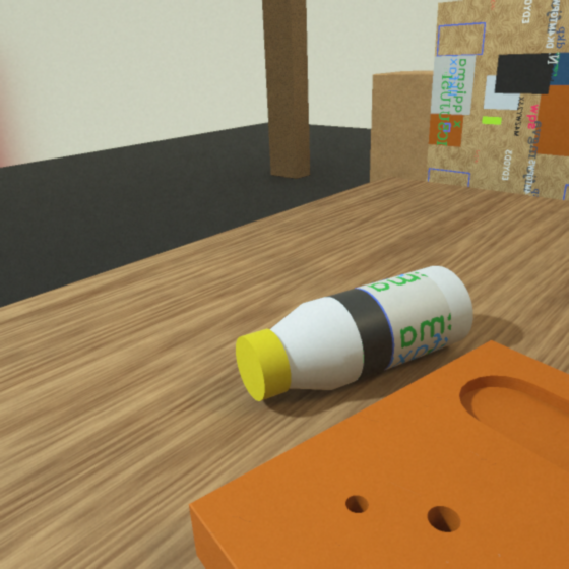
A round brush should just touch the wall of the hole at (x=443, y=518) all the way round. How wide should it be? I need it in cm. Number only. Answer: 1.0
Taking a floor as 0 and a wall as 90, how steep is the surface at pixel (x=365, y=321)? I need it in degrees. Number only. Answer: 45
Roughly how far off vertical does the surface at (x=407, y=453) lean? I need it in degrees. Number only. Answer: 90
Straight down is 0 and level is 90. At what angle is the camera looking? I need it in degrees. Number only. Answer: 66
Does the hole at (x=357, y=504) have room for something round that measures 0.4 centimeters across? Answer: yep
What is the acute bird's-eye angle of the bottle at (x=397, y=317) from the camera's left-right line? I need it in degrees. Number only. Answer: 29
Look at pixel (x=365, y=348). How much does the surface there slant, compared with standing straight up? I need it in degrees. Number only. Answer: 15
